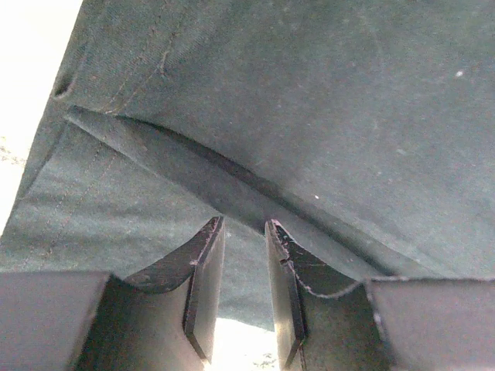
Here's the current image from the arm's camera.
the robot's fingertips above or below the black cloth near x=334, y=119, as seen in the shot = below
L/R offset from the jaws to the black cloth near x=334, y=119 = 4.4 centimetres to the right
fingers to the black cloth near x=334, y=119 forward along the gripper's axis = 4.1 centimetres
